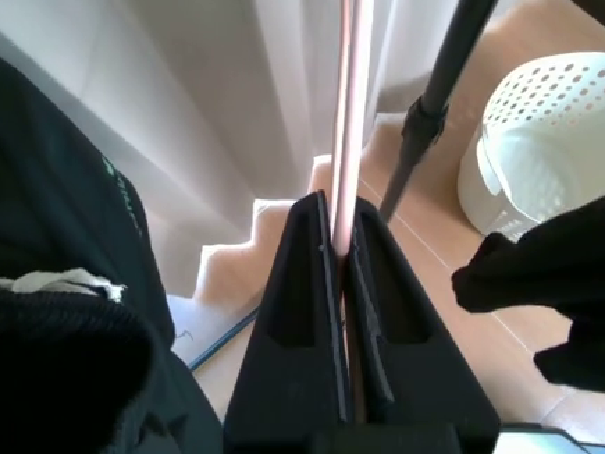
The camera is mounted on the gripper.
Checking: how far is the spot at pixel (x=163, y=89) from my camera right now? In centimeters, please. It's about 56.3 cm away.
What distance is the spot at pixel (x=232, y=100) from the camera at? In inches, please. I'd say 27.1 in.
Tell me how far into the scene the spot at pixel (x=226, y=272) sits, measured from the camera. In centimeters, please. It's 115.8 cm away.
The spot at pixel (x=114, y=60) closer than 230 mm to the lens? No.
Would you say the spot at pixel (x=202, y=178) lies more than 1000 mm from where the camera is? No.
